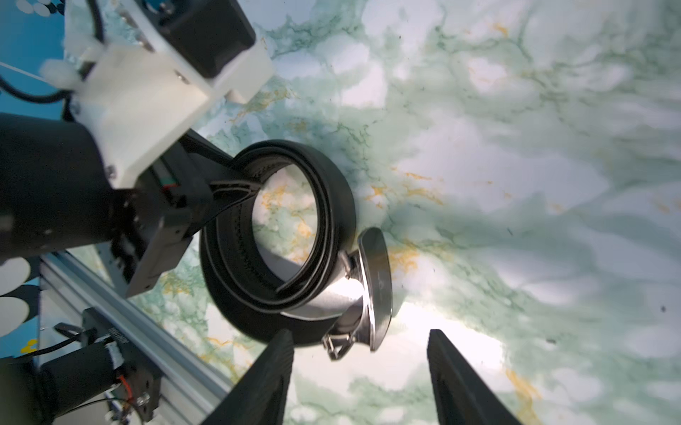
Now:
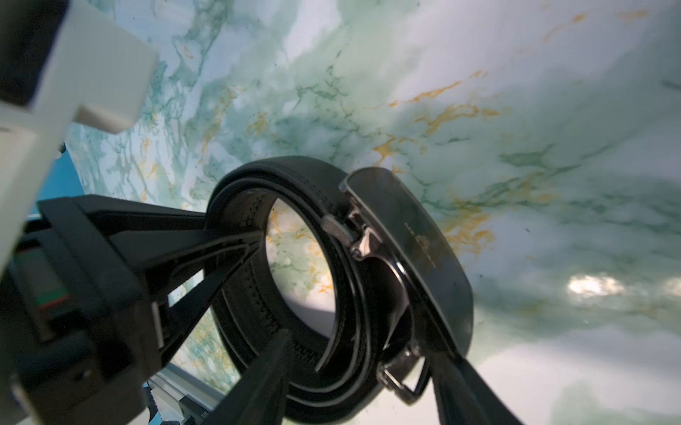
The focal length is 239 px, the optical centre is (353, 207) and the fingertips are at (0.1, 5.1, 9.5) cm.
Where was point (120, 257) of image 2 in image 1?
[198, 171]
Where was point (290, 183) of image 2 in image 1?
[317, 174]
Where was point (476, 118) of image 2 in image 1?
[432, 201]
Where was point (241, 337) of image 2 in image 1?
[218, 252]
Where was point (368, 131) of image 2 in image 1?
[373, 175]
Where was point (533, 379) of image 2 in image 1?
[405, 355]
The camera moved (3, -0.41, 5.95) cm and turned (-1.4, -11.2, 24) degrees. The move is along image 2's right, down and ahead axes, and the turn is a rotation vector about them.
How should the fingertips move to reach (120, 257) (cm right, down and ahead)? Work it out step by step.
Same point in image 1: (198, 171)
Lens distortion: small
With the camera's turn undone = (198, 171) rotated by (1.4, 11.2, -24) degrees = (254, 220)
Parallax in x = 254 - 120 = 134 px
Pixels from centre = 254 - 353 = -99 px
Depth = (focal length * move right - pixels from centre * move ahead) / parallax = (239 * 3 - (-99) * 5.95) / 134 = (717 - (-589.05)) / 134 = 1306.05 / 134 = 9.7 cm
Right of the camera ≈ -9.5 cm
Down from the camera ≈ 1.9 cm
From the fingertips = (right, down, depth) - fingertips = (-9.5, 1.9, 9.7) - (0.1, 5.1, 9.5) = (-9.6, -3.2, 0.2) cm
Would closing now pinch that exact spot? no
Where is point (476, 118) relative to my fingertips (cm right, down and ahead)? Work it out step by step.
Same point in image 1: (432, 201)
Lens distortion: small, but non-square pixels can throw off triangulation
Depth by eye ≈ 9.2 cm
Right of the camera ≈ 4.7 cm
Down from the camera ≈ -3.2 cm
From the fingertips = (right, down, depth) - fingertips = (4.7, -3.2, 9.2) - (0.1, 5.1, 9.5) = (4.6, -8.3, -0.3) cm
Would closing now pinch that exact spot? no
